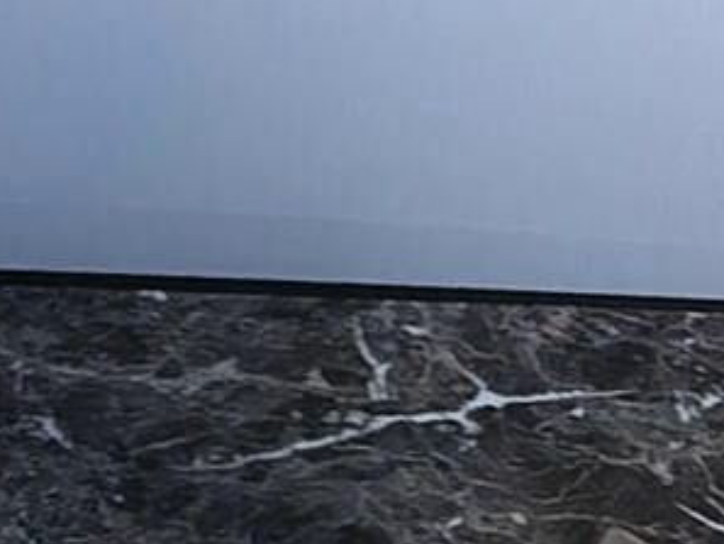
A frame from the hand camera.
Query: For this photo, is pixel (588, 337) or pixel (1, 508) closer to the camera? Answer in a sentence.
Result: Pixel (1, 508) is nearer the lens.
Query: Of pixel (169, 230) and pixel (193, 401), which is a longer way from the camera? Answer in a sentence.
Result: Pixel (169, 230) is deeper.
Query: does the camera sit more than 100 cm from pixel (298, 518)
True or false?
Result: False.
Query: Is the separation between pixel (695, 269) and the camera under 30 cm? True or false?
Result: False.
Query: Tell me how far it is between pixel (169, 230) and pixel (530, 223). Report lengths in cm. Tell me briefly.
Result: Estimated: 24.4 cm.
